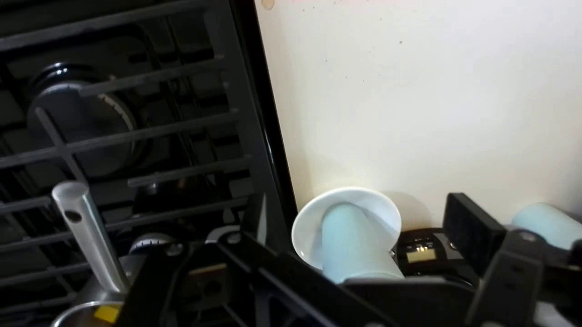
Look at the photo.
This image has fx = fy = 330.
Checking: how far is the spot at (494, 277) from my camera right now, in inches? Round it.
About 3 in

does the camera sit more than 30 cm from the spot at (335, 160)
Yes

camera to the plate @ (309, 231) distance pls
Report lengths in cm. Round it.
About 40 cm

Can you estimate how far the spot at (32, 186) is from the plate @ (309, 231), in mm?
About 327 mm

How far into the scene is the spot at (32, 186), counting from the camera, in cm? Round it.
About 39 cm

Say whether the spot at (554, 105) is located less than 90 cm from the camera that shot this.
Yes

